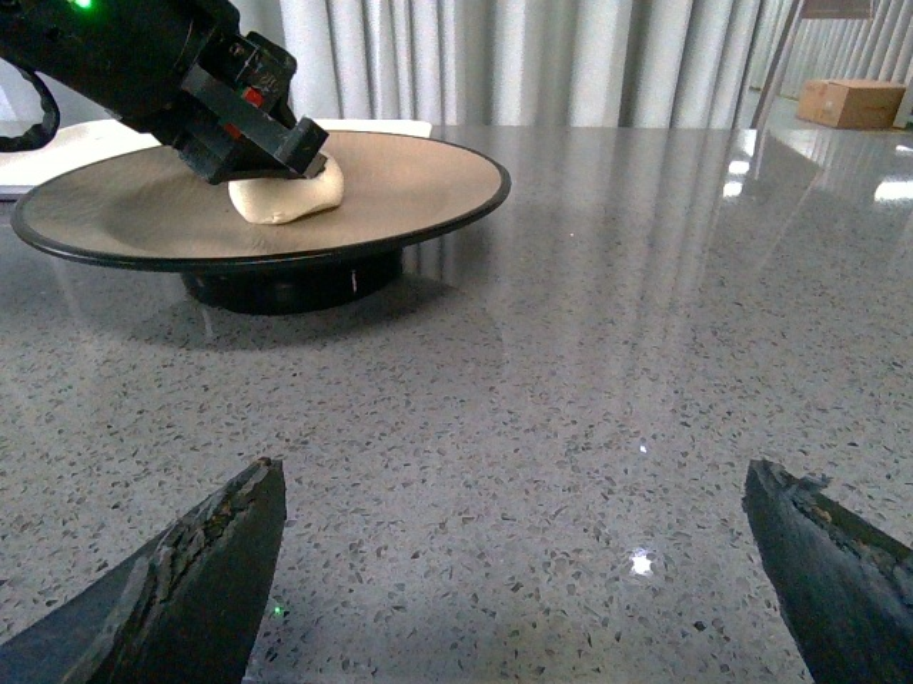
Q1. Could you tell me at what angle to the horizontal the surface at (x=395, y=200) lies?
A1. 15 degrees

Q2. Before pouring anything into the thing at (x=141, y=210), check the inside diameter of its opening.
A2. 20 cm

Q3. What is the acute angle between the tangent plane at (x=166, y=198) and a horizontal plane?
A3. 28 degrees

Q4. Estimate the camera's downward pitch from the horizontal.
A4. 30 degrees

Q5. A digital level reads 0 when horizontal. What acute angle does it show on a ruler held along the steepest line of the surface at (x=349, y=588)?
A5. 0 degrees

